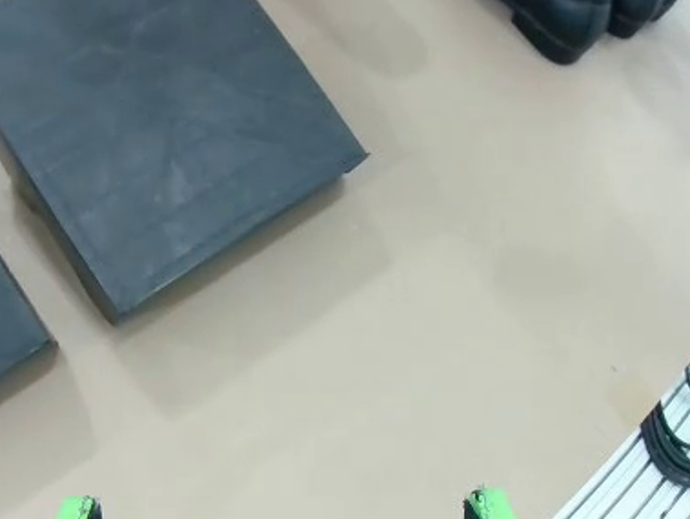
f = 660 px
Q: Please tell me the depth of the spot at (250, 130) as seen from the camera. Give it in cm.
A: Depth: 45.8 centimetres.
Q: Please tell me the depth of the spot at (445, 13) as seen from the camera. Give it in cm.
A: Depth: 64.3 centimetres.
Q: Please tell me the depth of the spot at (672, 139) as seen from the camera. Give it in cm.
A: Depth: 64.7 centimetres.
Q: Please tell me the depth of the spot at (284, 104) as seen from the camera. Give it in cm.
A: Depth: 47.0 centimetres.
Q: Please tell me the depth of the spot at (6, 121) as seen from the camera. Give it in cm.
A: Depth: 39.6 centimetres.
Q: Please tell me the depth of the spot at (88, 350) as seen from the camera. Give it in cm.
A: Depth: 44.8 centimetres.
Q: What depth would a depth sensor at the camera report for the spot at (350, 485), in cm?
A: I'd say 44.9 centimetres.
